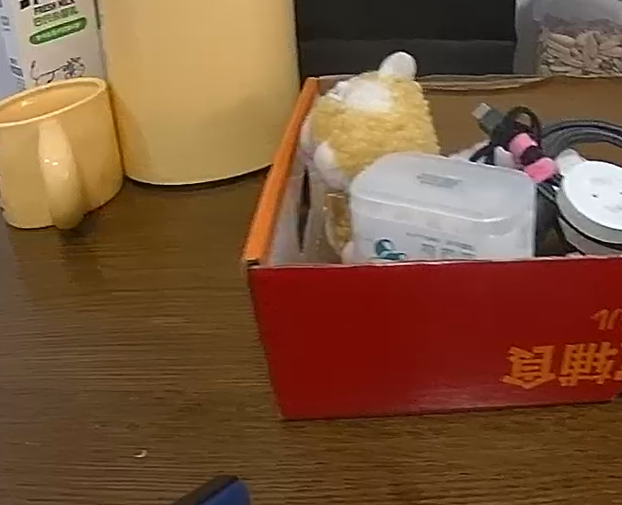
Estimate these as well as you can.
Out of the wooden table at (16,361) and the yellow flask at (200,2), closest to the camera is the wooden table.
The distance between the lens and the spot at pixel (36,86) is 21.1 in.
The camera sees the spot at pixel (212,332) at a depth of 12.7 in.
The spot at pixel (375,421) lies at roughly 10.2 in from the camera.
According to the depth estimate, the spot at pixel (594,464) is 8.7 in from the camera.
